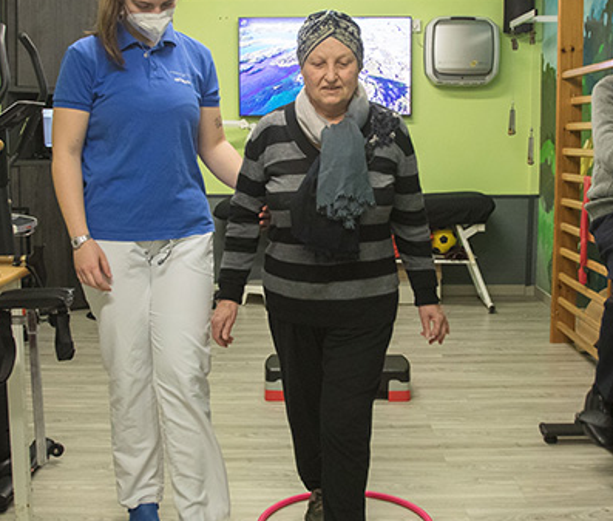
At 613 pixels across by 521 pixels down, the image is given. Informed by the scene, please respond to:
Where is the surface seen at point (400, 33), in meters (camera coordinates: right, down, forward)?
(0.70, -1.68, 5.91)

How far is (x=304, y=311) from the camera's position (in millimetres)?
1907

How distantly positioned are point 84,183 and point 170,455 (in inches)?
28.7

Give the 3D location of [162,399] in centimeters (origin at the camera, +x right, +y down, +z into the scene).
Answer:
(-37, 36, 213)

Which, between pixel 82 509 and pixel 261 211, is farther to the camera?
pixel 82 509

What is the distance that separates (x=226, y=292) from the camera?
2.03 meters

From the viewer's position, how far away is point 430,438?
3.16 m

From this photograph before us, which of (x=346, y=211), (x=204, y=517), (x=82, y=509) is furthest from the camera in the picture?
(x=82, y=509)

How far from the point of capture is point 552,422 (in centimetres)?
325

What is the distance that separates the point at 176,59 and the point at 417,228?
76cm

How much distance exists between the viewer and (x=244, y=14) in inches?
236

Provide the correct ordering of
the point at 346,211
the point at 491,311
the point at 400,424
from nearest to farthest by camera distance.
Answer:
the point at 346,211 → the point at 400,424 → the point at 491,311

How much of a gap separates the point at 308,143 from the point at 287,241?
0.78ft

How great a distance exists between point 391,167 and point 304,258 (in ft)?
0.97

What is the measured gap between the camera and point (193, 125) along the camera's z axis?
2.14 metres

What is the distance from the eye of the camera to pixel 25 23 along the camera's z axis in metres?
5.34

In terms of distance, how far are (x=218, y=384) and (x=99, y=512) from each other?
1.39 metres

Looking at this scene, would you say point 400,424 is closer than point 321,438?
No

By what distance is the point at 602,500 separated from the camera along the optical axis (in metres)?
2.57

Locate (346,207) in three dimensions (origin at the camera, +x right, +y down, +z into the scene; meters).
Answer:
(0.09, -0.12, 1.77)

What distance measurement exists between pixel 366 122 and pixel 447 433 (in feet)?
5.58

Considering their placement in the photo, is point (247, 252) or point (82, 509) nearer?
point (247, 252)

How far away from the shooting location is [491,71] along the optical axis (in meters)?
5.88
